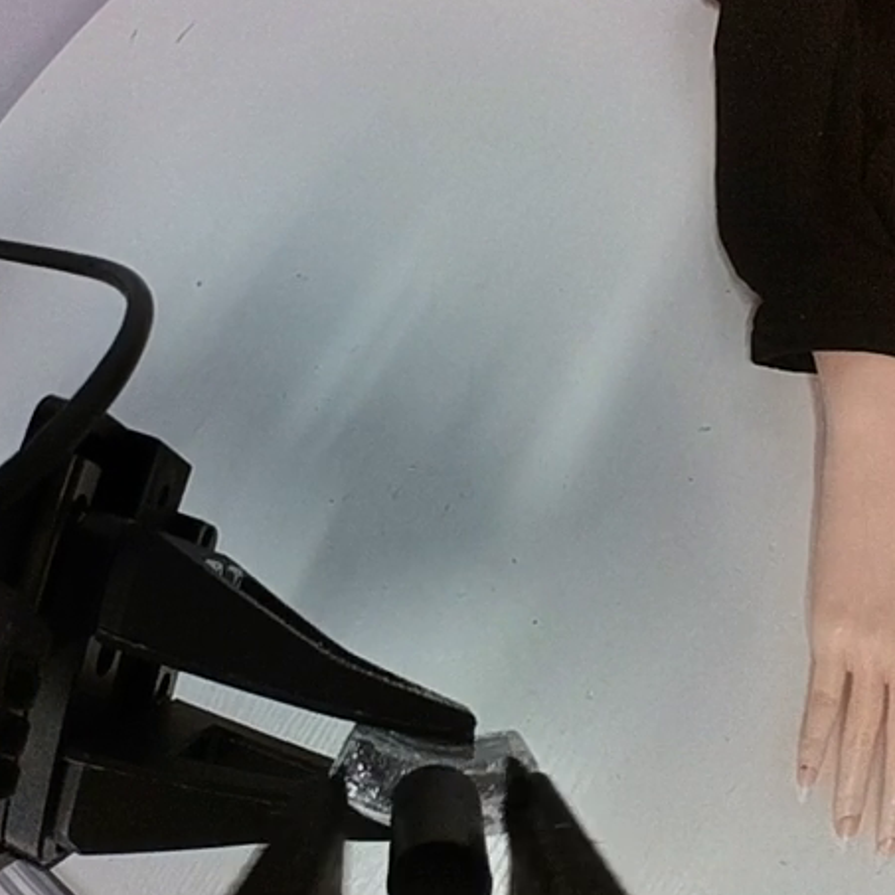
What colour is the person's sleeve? Black
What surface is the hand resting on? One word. Table
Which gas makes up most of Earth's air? Nitrogen
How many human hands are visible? Just one
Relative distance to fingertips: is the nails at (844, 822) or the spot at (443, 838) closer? spot at (443, 838)
